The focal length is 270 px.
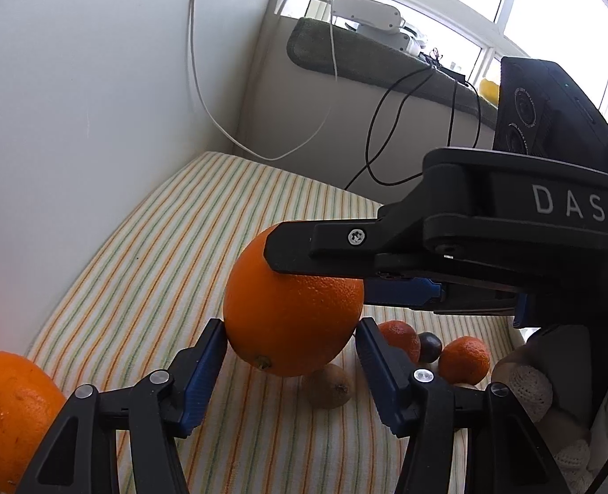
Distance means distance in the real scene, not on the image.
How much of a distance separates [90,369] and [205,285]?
93 mm

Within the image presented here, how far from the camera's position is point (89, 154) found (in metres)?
0.120

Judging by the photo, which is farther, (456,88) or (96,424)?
(456,88)

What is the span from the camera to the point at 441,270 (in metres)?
0.064

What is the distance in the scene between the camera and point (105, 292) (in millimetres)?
137

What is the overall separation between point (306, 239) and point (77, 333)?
14.4 cm

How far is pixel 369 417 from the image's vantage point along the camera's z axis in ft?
0.436

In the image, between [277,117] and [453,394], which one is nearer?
[453,394]

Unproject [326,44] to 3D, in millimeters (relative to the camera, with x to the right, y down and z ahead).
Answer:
(36, -294, 315)

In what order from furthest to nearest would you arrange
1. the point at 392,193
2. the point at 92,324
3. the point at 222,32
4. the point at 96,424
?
the point at 392,193, the point at 222,32, the point at 92,324, the point at 96,424

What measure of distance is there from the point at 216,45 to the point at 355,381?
1.067ft

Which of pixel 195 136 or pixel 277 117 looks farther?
pixel 277 117

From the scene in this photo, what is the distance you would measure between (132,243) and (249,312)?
0.132 metres

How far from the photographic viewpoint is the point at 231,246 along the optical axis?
0.199 meters

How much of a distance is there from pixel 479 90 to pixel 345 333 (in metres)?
0.621

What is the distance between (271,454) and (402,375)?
3.18 inches

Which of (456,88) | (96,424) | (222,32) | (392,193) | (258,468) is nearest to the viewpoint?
(96,424)

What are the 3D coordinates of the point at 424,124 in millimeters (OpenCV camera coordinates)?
(189, -189, 362)

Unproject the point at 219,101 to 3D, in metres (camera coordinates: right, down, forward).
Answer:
(-0.104, -0.183, 0.295)

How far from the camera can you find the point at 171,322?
0.141 meters

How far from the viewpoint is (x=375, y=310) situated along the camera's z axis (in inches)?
7.73

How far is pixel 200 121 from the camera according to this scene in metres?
0.267

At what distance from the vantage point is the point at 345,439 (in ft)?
0.390
